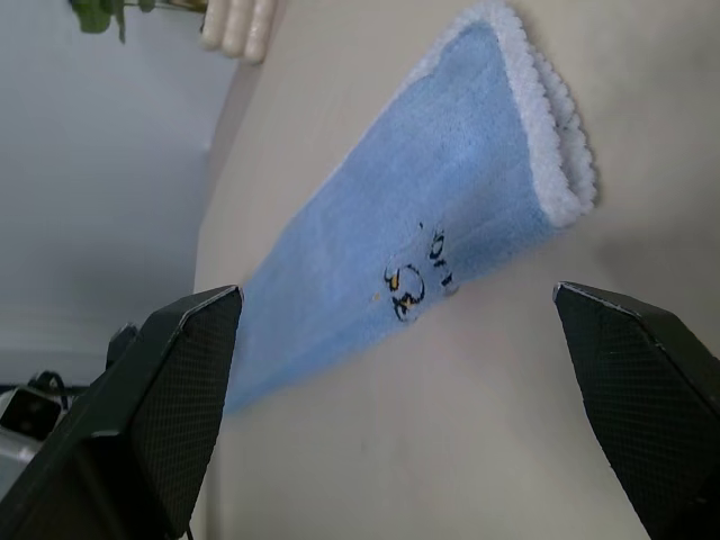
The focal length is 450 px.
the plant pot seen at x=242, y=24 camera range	56 cm.
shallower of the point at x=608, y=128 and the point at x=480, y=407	The point at x=608, y=128.
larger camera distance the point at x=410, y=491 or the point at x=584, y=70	The point at x=410, y=491.
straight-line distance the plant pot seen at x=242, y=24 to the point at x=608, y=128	56 cm.
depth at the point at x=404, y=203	20 cm.
